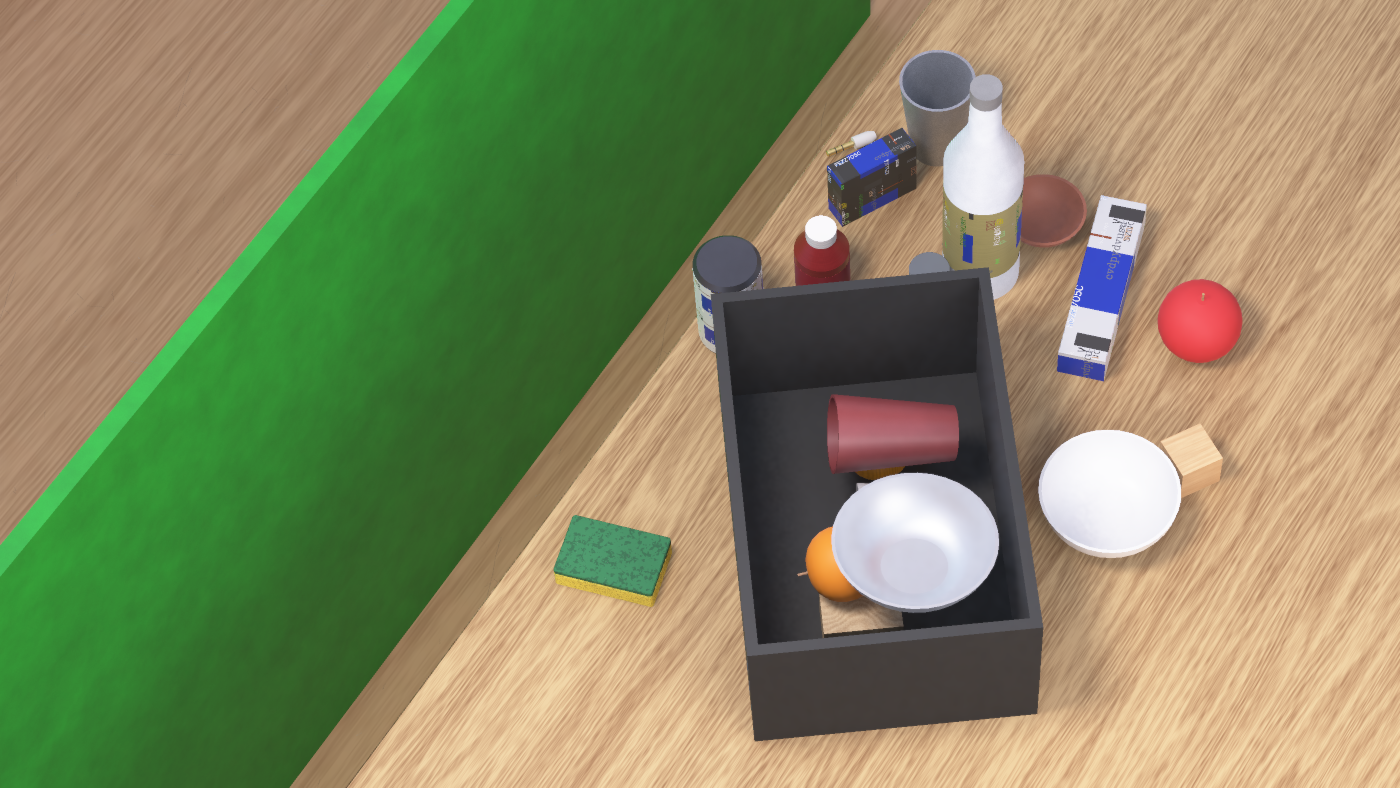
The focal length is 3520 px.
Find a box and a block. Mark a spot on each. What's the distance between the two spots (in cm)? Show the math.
Box: at (871, 177), depth ≈ 347.1 cm
Block: at (1193, 459), depth ≈ 330.5 cm
Difference in the image plane ≈ 40.2 cm
Depth difference = 347.1 - 330.5 = 16.6 cm
Straight-line distance = sqrt(difference in the image plane^2 + depth difference^2) = sqrt(40.2^2 + 16.6^2) = 43.5 cm
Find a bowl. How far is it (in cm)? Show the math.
Position in the image: (1050, 210)
Opposite edges: (1052, 246), (1055, 176)
Span in the image = sqrt((1055 - 1052)^2 + (246 - 176)^2) = 70 px
Actual span ≈ 7.2 cm
Depth = focal length * actual span / span in the image = 3520 * 7.2 / 70 = 362.1 cm
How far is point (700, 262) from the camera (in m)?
3.354
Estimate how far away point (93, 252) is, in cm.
431.9
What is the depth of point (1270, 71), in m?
3.588
